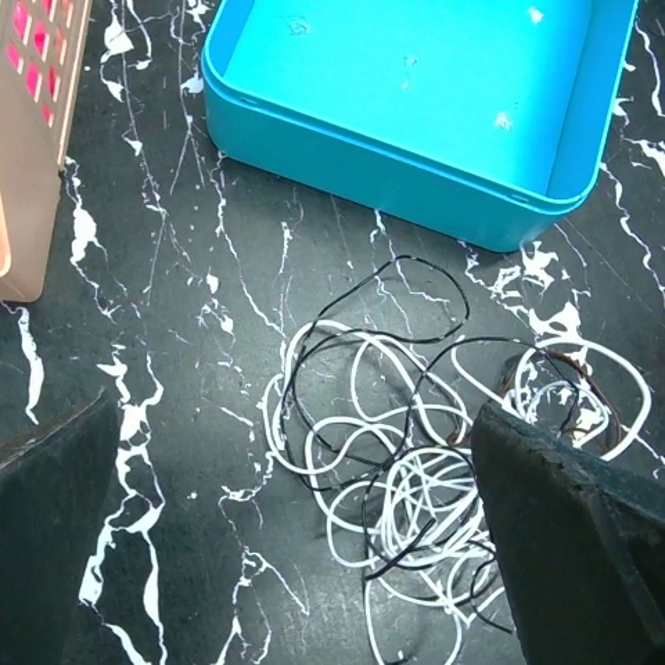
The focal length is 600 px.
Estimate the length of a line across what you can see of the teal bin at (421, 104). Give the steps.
Physical span ≈ 18.5 cm
Opposite edges: (208, 126), (608, 126)
Span in the image = 608 − 208 = 400 px
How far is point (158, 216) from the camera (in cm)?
30.0
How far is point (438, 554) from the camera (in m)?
0.281
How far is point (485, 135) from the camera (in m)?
0.324
